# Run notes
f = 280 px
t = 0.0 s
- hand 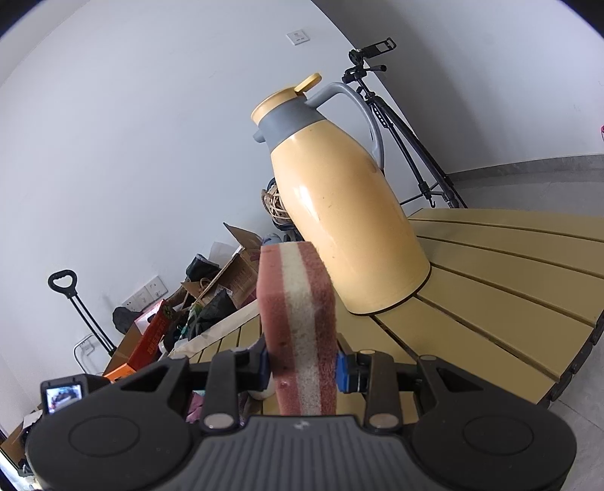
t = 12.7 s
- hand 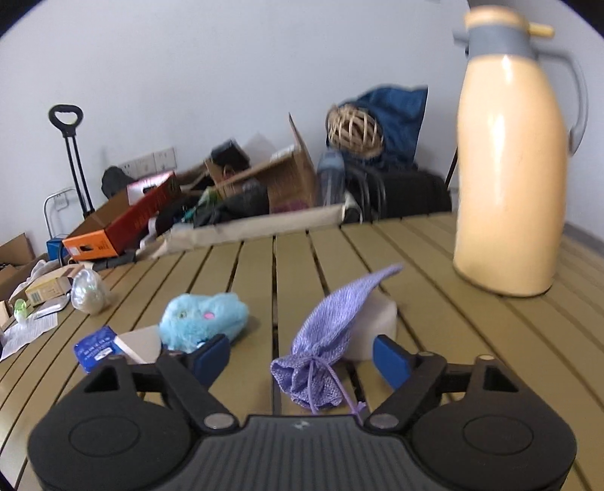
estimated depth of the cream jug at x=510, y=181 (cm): 20.2
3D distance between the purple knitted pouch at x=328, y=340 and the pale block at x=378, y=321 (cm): 5.3
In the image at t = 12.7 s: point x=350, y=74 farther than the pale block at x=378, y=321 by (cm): 65.4
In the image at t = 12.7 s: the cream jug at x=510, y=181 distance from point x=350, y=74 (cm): 93.1
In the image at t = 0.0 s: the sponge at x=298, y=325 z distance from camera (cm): 10.6
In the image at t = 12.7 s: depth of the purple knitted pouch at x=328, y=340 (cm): 17.2
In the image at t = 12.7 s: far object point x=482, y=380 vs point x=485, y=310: point x=485, y=310
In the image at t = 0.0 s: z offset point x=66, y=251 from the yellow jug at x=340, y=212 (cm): 73.5
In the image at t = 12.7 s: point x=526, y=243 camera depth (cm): 21.3
